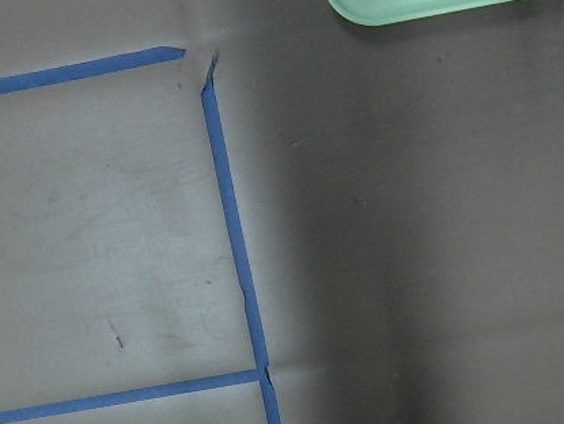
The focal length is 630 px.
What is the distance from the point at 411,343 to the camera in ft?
1.524

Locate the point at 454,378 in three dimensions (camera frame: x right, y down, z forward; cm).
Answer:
(13.0, 12.6, 47.0)

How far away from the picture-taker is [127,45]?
0.423 m

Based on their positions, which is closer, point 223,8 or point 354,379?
point 223,8

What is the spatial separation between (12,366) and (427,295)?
0.314m

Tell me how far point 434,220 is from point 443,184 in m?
0.027

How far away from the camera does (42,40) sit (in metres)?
0.422

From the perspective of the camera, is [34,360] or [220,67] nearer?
[220,67]

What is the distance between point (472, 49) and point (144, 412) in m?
0.352

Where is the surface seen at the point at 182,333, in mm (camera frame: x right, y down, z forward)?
(-74, 90, 463)

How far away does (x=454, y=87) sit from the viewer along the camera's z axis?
42.7 cm

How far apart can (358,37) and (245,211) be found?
0.456ft

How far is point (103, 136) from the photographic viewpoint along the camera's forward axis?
1.423 ft

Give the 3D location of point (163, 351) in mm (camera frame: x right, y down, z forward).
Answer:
(-88, 104, 466)

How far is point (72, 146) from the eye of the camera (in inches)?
17.12

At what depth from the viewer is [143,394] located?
47.4cm

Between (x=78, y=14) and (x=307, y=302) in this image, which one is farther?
(x=307, y=302)

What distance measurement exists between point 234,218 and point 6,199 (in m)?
0.160

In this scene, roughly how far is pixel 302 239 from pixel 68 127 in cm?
17.9

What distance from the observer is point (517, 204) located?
1.452ft

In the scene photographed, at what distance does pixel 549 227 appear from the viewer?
0.446 m
